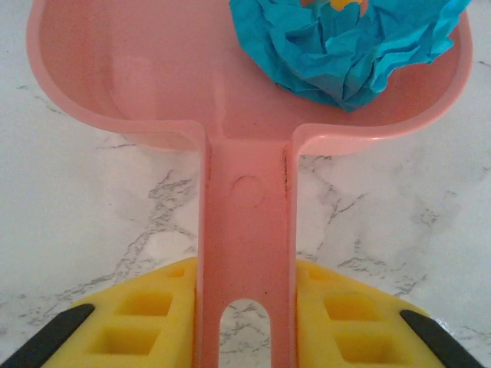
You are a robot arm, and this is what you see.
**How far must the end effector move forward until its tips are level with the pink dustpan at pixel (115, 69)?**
About 5.9 centimeters.

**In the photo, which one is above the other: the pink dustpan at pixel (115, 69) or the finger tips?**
In the photo, the pink dustpan at pixel (115, 69) is above the finger tips.

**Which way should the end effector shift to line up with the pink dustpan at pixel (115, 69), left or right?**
I'm going with left.

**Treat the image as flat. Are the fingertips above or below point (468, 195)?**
The fingertips appear below point (468, 195) in the image.

